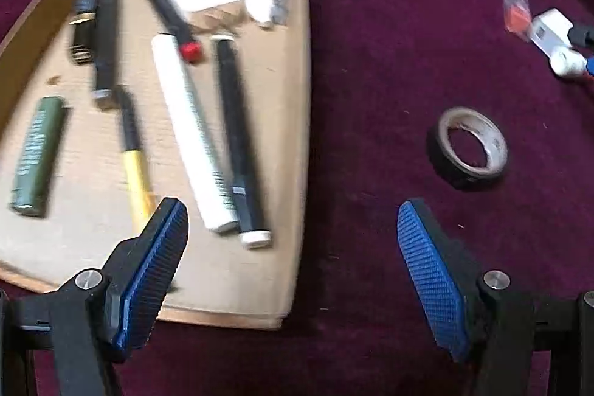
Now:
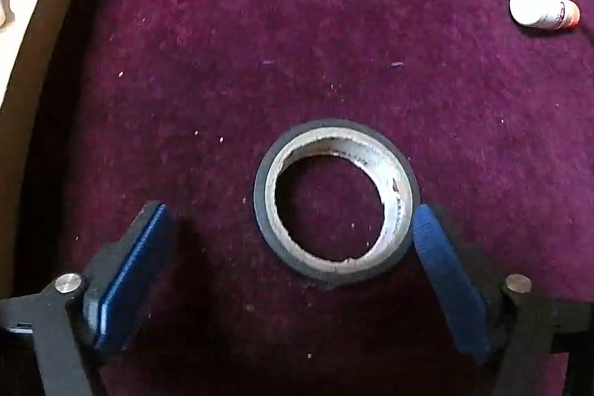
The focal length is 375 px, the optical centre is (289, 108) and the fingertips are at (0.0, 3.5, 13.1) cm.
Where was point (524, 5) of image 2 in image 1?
[559, 63]
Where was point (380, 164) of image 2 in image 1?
[489, 132]
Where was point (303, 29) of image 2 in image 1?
[439, 64]
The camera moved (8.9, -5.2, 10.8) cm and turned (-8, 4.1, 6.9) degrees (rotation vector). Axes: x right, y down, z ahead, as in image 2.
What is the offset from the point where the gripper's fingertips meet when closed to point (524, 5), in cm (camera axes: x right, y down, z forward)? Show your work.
In image 1: (559, 63)
Lens distortion: too large to triangulate
Depth ≈ 19.2 cm
Right of the camera ≈ 14.6 cm
Down from the camera ≈ -6.4 cm
Offset = (right, down, depth) - fingertips = (14.6, -6.4, 19.2) - (0.0, 3.5, 13.1) = (14.6, -9.9, 6.1) cm
Would closing now pinch that exact spot? no
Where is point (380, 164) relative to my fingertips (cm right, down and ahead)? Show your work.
In image 1: (489, 132)
Lens distortion: large, but it has little effect on this depth
Corrected for the turn = (489, 132) rotated by (8, -4.1, -6.9) degrees = (455, 58)
Shift in y = 58 - 164 = -106 px
Pixels from centre = 58 - 108 = -50 px
Depth = (focal length * move down - pixels from centre * move ahead) / shift = (375 * (-5.2) - (-50) * 10.8) / (-106) = (-1950 - (-540)) / (-106) = -1410 / (-106) = 13.3 cm
Right of the camera = (x - centre x) * depth / focal length = (380 - 289) * 13.3 / 375 = 3.2 cm
Down from the camera = (y - centre y) * depth / focal length = (164 - 108) * 13.3 / 375 = 2.0 cm
Offset = (right, down, depth) - fingertips = (3.2, 2.0, 13.3) - (0.0, 3.5, 13.1) = (3.2, -1.5, 0.2) cm
Would closing now pinch that exact spot? maybe
